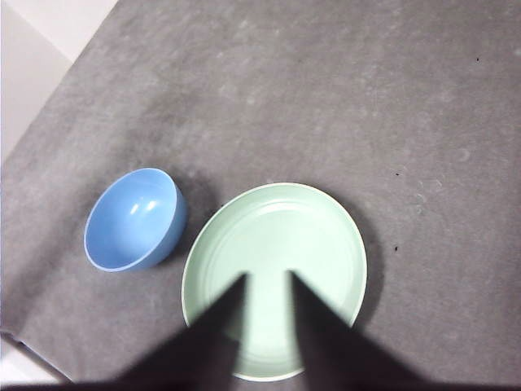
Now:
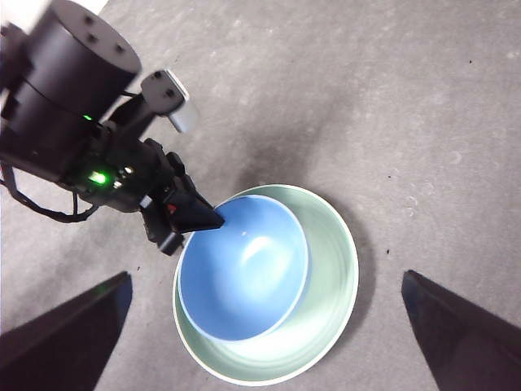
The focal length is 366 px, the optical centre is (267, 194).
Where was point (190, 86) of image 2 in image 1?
[198, 87]
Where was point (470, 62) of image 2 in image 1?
[477, 60]
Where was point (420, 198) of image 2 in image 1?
[428, 195]
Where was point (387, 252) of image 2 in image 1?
[396, 249]
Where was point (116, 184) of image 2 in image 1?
moved
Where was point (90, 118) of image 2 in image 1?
moved
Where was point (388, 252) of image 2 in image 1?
[396, 249]
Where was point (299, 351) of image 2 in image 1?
hidden
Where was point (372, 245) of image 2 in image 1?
[380, 242]
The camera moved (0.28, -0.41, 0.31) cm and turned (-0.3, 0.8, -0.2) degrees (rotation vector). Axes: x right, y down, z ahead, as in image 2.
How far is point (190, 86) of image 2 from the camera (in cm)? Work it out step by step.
In image 1: (198, 87)
Lens distortion: small
With the camera's turn undone = (198, 87) rotated by (0.3, -0.8, 0.2) degrees = (193, 84)
Parallax in x = 193 − 190 = 3 px, too small to triangulate
Depth by eye ≈ 59.1 cm
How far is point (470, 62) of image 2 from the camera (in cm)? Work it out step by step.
In image 1: (477, 60)
Lens distortion: small
With the camera's turn undone = (477, 60) rotated by (0.3, -0.8, 0.2) degrees = (471, 60)
Parallax in y = 60 − 62 = -2 px, too small to triangulate
Depth by eye ≈ 41.5 cm
